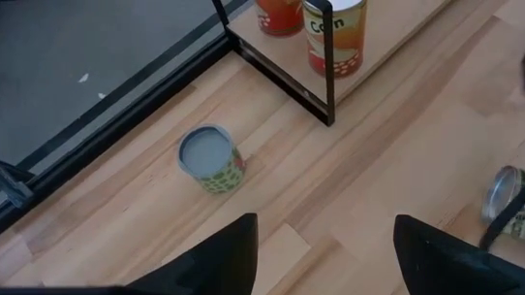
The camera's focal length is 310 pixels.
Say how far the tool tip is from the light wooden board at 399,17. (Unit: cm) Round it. 40 cm
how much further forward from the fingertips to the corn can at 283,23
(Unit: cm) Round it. 35 cm
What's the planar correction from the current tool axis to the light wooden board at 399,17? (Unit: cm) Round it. right: 12 cm / up: 11 cm
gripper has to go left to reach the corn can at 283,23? yep
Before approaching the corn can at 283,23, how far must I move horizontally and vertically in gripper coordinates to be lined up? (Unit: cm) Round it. left: 4 cm / up: 10 cm
